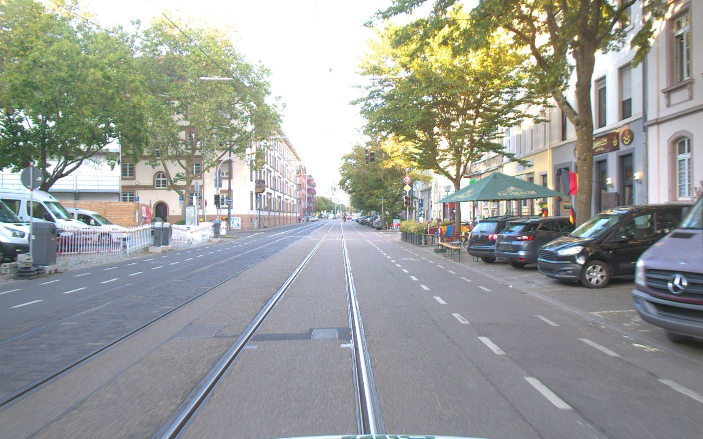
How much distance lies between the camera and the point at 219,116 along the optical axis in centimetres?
5498

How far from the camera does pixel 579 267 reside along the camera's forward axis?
1281 centimetres

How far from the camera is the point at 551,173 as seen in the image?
99.6 feet

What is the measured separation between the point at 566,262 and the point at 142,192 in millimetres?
60060

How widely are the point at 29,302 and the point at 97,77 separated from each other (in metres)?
16.2

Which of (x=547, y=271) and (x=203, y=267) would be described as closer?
(x=547, y=271)

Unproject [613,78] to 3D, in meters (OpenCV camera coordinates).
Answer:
(10.08, -5.15, 23.22)

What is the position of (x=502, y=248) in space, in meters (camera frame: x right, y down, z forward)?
(4.16, 0.90, 16.94)

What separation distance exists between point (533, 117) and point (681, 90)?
9050 millimetres

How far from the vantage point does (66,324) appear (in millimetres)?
8803

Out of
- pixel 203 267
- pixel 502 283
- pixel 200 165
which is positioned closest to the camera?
pixel 502 283

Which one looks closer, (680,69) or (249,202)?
(680,69)

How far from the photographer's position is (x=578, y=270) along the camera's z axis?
40.8 ft

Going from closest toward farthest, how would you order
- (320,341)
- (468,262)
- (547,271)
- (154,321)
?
(320,341), (154,321), (547,271), (468,262)

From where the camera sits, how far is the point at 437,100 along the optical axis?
29734mm

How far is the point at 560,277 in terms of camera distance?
13241 mm

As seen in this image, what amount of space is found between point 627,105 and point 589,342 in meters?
17.9

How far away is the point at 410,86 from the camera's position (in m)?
29.4

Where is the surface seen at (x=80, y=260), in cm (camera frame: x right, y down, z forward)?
(-1062, 162, 2271)

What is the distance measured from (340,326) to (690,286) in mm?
4402

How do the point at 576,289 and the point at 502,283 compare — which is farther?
the point at 502,283

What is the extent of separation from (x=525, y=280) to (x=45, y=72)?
2069 centimetres

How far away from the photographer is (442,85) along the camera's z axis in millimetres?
27140
